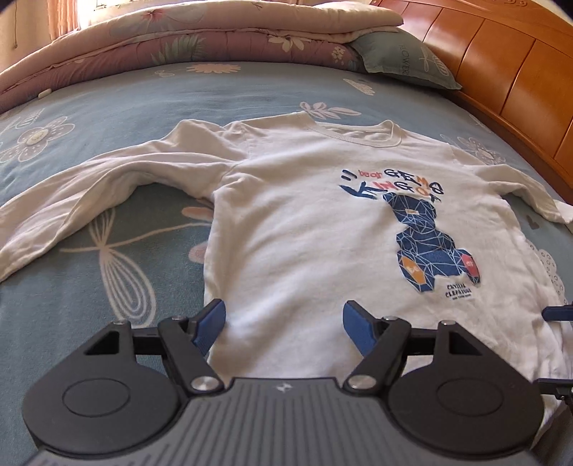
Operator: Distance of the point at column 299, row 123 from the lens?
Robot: It's 36.0 cm away.
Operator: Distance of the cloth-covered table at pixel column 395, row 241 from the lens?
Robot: There isn't a cloth-covered table in this view.
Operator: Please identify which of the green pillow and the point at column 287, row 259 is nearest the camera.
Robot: The point at column 287, row 259 is closest.
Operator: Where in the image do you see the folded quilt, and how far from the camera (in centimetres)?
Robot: column 201, row 39, 61.6 cm
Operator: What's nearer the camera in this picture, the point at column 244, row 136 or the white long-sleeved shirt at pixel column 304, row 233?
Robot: The white long-sleeved shirt at pixel column 304, row 233 is the nearer one.
